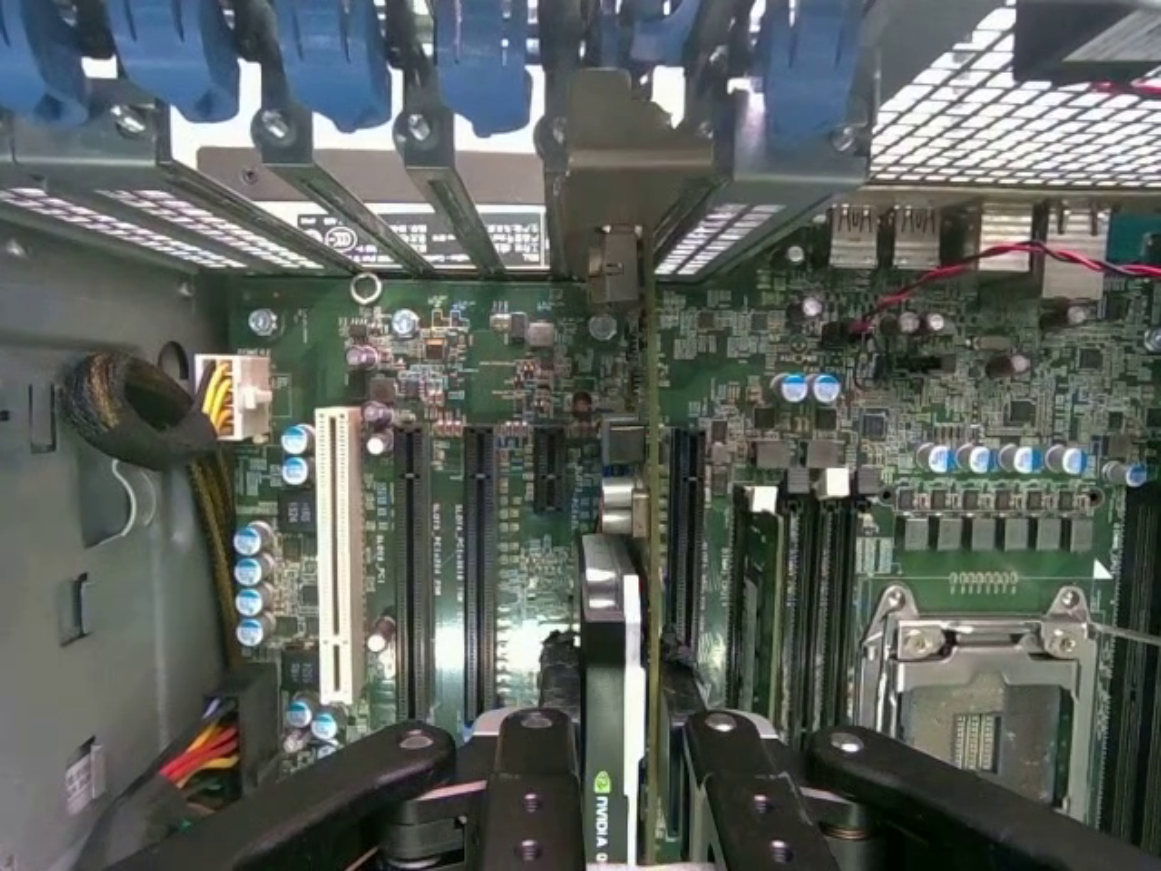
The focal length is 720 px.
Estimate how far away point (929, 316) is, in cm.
20.2
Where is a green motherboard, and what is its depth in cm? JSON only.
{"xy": [528, 363], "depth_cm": 21.3}
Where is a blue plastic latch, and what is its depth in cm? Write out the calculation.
Position in the image: (481, 75)
Edge pixels: (438, 68), (526, 68)
Size in the image = 526 - 438 = 88 px
Real size: about 1.1 cm
Distance = focal length * real size / size in the image = 720 * 1.1 / 88 = 9.0 cm
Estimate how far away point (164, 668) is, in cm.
19.0
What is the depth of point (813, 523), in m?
0.215
